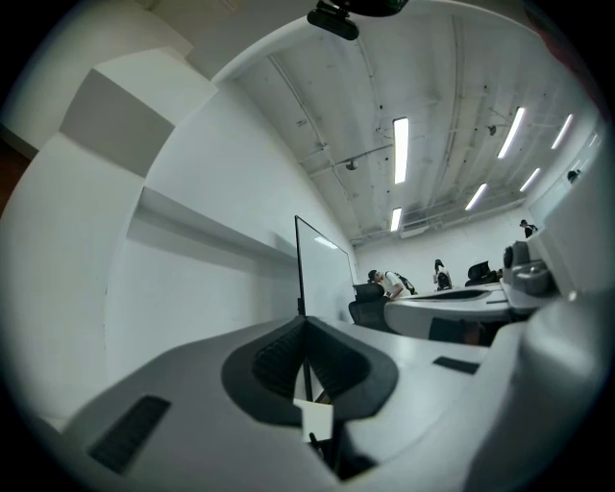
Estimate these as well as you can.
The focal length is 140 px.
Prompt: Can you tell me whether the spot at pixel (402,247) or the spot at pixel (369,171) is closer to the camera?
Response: the spot at pixel (369,171)

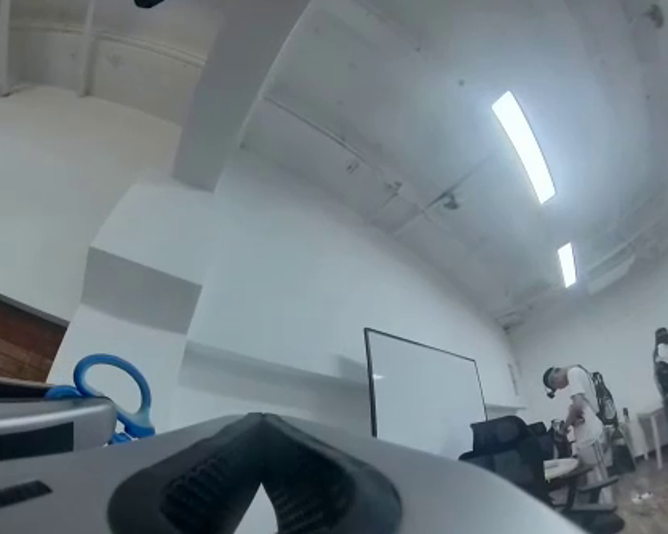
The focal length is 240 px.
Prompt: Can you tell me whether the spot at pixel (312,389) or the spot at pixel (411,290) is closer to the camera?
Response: the spot at pixel (312,389)

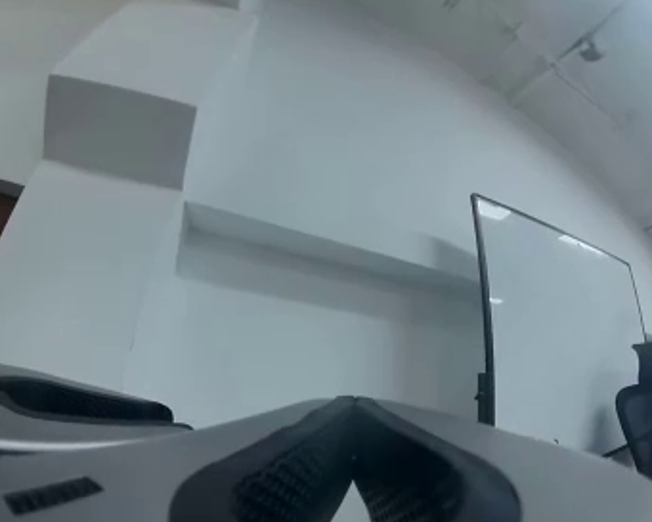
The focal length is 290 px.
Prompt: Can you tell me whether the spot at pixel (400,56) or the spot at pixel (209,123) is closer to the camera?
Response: the spot at pixel (209,123)

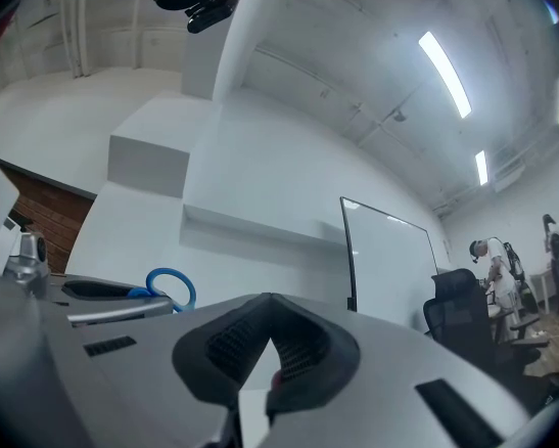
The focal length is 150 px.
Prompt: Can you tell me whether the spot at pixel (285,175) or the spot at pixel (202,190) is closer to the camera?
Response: the spot at pixel (202,190)

